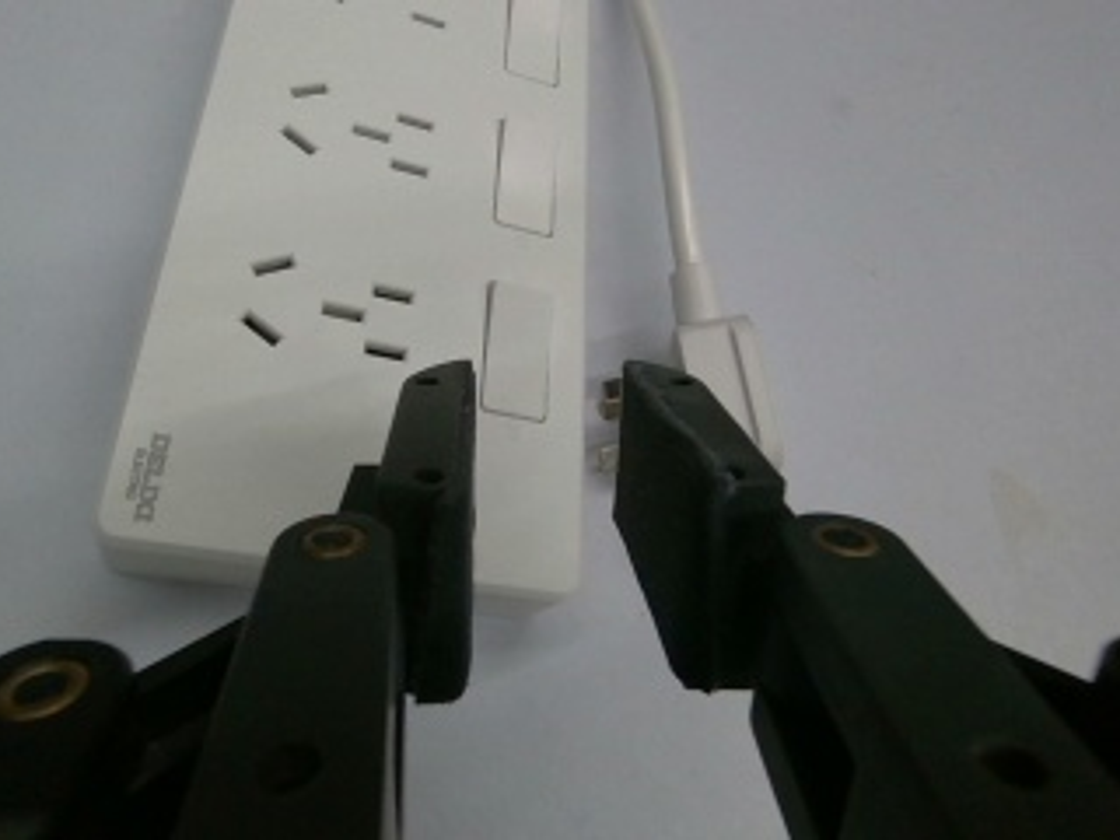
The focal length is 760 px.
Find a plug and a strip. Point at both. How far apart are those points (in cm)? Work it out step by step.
Plug: at (726, 358), depth: about 16.5 cm
Strip: at (334, 264), depth: about 15.1 cm
Gap in the image plane: about 8.4 cm
Depth gap = 16.5 - 15.1 = 1.4 cm
Distance = sqrt(gap in the image plane^2 + depth gap^2) = sqrt(8.4^2 + 1.4^2) = 8.5 cm
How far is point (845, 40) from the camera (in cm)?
28.0
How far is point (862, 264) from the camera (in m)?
0.242
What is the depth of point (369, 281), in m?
0.153
